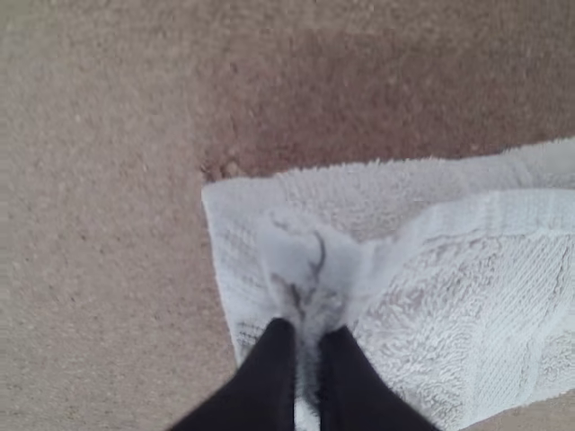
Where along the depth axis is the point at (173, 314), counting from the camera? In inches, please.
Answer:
Looks like 5.9in.
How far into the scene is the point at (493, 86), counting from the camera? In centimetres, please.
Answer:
14.1cm or so.
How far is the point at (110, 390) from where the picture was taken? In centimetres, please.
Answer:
The point at (110, 390) sits about 15.5cm away.
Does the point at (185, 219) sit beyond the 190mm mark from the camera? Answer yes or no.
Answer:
No
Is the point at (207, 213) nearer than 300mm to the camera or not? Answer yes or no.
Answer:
Yes
